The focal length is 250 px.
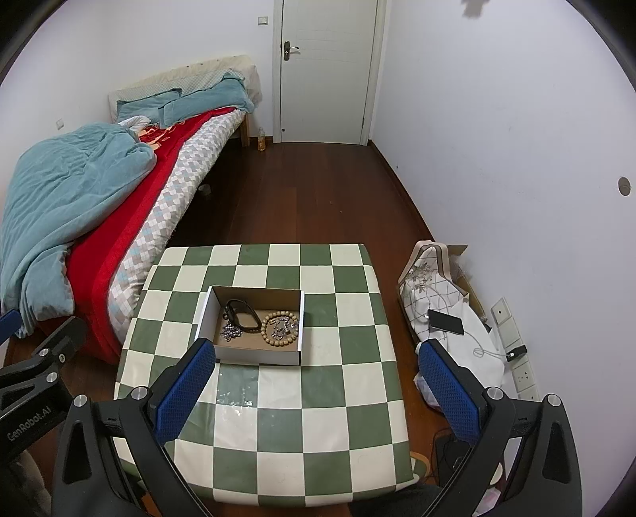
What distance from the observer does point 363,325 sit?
47.6 cm

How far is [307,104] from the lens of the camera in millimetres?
1853

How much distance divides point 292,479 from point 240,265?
461mm

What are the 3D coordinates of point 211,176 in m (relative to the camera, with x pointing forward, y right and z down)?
(1.680, -0.816, -0.725)

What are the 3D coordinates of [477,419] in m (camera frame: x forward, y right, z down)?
(0.057, 0.053, 0.049)

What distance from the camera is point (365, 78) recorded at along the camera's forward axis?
1657 mm

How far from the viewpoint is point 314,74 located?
162.2 cm

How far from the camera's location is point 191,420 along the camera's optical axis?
0.326 meters

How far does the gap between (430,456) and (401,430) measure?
1.791 feet

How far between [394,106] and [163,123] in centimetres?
175.6

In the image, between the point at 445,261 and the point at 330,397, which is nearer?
the point at 330,397

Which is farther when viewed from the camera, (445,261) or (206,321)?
(445,261)

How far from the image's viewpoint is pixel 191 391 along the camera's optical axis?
80 millimetres

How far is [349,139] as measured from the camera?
215.7 centimetres

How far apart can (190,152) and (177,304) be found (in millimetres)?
825

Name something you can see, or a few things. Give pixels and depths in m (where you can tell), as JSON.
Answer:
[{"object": "green-and-white checked table", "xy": [298, 417], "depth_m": 0.355}, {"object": "shallow white cardboard box", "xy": [258, 354], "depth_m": 0.377}, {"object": "silvery chain", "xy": [231, 330]}, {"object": "dark bangle", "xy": [241, 312]}, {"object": "wooden bead bracelet", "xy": [279, 327]}, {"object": "bed", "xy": [99, 198]}]

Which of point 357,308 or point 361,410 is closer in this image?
point 361,410

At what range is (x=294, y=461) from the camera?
30.3 cm
